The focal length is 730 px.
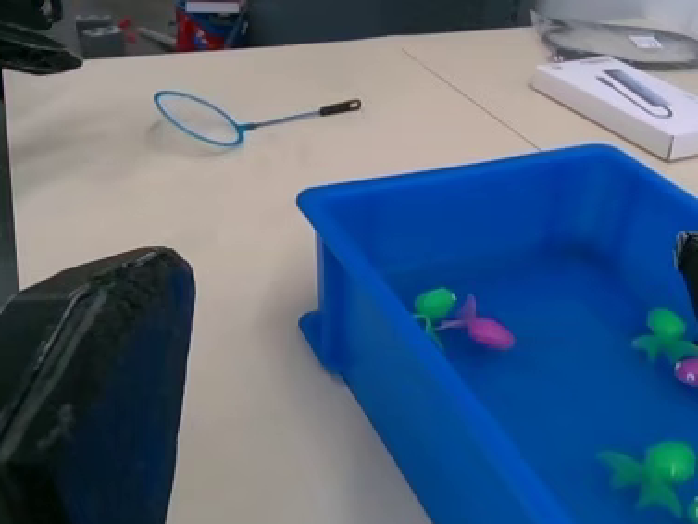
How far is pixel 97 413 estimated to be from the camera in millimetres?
66

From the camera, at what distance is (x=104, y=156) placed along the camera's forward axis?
0.55 meters

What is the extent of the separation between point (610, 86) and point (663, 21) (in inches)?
12.13

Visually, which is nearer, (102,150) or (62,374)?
(62,374)

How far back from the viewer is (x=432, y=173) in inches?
13.89

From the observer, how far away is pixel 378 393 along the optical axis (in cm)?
31.7

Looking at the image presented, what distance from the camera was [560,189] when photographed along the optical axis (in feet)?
1.26

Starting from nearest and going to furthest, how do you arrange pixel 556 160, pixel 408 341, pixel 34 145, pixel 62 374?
pixel 62 374 < pixel 408 341 < pixel 556 160 < pixel 34 145

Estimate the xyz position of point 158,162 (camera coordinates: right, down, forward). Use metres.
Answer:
(-0.142, -0.075, 0.556)

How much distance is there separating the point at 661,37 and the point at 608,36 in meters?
0.07

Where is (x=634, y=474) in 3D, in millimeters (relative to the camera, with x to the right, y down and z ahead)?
(117, 88, 292)

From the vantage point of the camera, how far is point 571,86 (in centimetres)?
69.4

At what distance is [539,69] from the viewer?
0.72m

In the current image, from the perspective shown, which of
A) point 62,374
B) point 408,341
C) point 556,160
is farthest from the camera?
point 556,160

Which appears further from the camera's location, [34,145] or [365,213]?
[34,145]

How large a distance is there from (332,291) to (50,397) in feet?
0.87

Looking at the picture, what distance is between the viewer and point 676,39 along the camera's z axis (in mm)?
864

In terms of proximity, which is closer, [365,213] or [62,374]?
[62,374]

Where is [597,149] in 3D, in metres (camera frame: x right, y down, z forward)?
(0.137, -0.062, 0.390)

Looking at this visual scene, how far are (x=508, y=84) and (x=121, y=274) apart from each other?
724mm

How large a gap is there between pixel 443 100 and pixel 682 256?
2.057 feet

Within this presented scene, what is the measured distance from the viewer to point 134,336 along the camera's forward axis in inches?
3.02

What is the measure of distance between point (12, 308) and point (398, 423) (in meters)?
0.25
